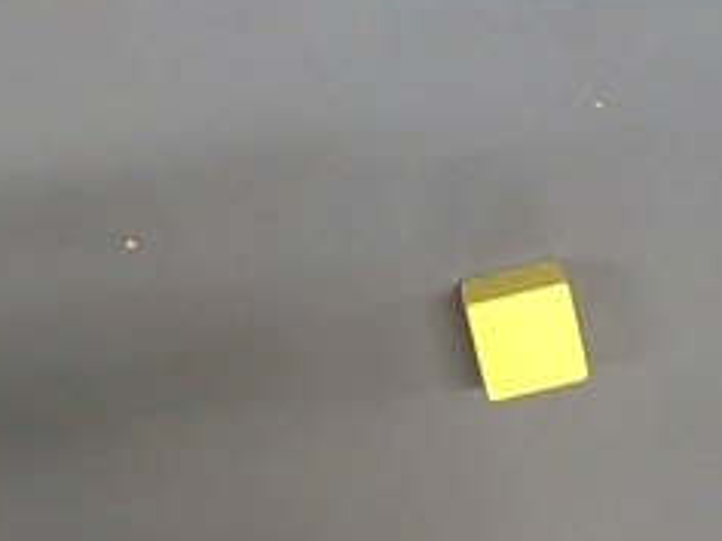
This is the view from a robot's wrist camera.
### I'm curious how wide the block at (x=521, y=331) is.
About 5.2cm.

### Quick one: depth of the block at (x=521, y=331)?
About 55.7cm.

